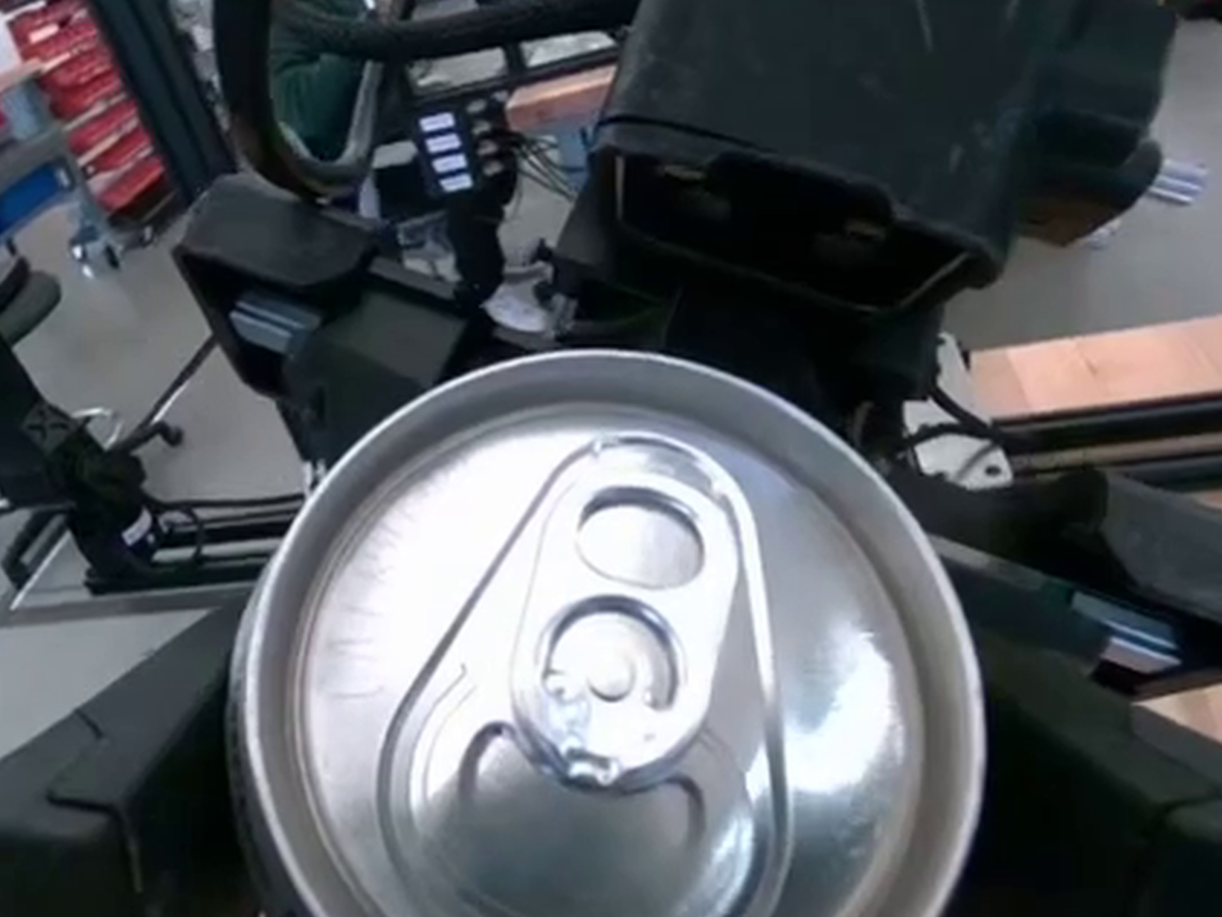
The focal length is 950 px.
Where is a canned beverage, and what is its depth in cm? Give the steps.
Position in the image: (611, 695)
Opposite edges: (236, 677), (976, 677)
Apparent size = 976 - 236 = 740 px
Real size ≈ 6.0 cm
Distance = focal length × real size / apparent size = 950 × 6.0 / 740 = 7.7 cm
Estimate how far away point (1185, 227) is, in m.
2.248
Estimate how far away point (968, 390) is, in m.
0.674
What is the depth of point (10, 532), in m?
2.724
